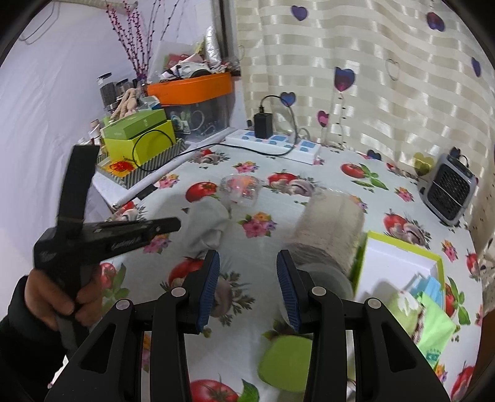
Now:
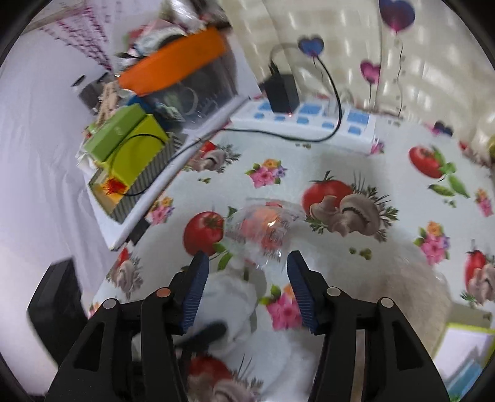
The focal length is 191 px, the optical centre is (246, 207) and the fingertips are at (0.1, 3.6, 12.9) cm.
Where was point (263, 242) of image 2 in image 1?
[243, 191]
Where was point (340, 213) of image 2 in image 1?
[289, 186]
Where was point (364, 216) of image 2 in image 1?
[304, 188]
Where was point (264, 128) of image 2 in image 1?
[246, 146]
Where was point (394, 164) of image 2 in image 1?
[329, 170]
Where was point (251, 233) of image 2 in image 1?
[235, 187]
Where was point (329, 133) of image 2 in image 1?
[287, 150]
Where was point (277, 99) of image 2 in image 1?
[260, 127]
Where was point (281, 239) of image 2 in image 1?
[254, 192]
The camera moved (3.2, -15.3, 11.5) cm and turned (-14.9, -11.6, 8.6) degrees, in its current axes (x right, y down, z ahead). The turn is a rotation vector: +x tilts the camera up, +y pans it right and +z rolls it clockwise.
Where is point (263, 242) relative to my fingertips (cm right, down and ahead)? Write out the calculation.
In image 1: (243, 191)
Lens distortion: small
Without the rotation = (243, 191) rotated by (14.9, 11.6, -8.6) degrees = (277, 136)
Parallax in y = 136 - 242 = -106 px
Pixels from centre = 136 - 207 = -71 px
Depth = (focal length · move down - pixels from centre · move ahead) / parallax = (191 · (-15.3) - (-71) · 11.5) / (-106) = (-2922.3 - (-816.5)) / (-106) = -2105.8 / (-106) = 19.9 cm
Right of the camera ≈ 1.9 cm
Down from the camera ≈ 3.7 cm
From the fingertips = (right, down, depth) - fingertips = (1.9, 3.7, 19.9) - (0.1, 3.6, 12.9) = (1.8, 0.1, 7.0) cm
Is that point where the fingertips would close? no
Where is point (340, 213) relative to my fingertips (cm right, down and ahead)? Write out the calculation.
In image 1: (289, 186)
Lens distortion: small
Without the rotation = (289, 186) rotated by (14.9, 11.6, -8.6) degrees = (329, 119)
Parallax in y = 119 - 213 = -94 px
Pixels from centre = 119 - 207 = -88 px
Depth = (focal length · move down - pixels from centre · move ahead) / parallax = (191 · (-15.3) - (-88) · 11.5) / (-94) = (-2922.3 - (-1012)) / (-94) = -1910.3 / (-94) = 20.3 cm
Right of the camera ≈ 10.9 cm
Down from the camera ≈ 0.7 cm
From the fingertips = (right, down, depth) - fingertips = (10.9, 0.7, 20.3) - (0.1, 3.6, 12.9) = (10.8, -2.9, 7.4) cm
Is that point where the fingertips would close? no
